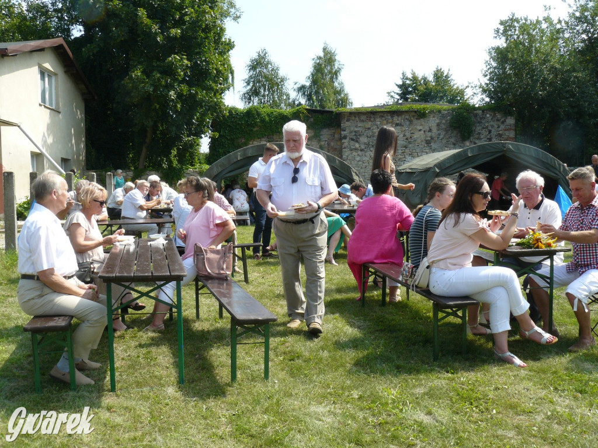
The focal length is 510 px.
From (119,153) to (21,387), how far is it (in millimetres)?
21531

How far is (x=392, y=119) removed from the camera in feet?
69.6

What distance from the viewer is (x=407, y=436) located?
282 centimetres

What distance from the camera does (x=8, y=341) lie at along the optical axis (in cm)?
431

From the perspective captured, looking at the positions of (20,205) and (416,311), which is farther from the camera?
(20,205)

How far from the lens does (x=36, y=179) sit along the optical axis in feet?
11.4

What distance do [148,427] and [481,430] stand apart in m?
1.89

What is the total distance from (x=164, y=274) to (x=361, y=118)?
18582mm

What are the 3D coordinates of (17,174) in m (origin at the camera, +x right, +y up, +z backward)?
(-8.67, 1.54, -15.67)

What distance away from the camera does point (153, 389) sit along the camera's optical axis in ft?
11.2

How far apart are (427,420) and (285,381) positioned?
102cm

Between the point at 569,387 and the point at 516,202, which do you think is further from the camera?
the point at 516,202

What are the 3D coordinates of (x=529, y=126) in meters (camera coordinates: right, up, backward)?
(10.47, 4.41, -23.03)

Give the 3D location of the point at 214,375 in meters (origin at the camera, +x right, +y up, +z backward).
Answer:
(-0.61, -1.09, -3.64)

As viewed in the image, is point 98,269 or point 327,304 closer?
point 98,269

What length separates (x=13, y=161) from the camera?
15.5 metres

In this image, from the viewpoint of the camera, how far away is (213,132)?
21328 mm

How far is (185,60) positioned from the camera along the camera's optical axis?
19688mm

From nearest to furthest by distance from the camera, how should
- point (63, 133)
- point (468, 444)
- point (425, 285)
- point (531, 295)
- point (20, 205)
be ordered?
point (468, 444) → point (425, 285) → point (531, 295) → point (20, 205) → point (63, 133)

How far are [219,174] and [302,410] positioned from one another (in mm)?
11291

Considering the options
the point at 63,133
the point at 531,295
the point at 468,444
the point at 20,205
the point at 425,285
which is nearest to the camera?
the point at 468,444

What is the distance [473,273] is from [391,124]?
1814 centimetres

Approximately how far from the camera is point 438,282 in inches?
157
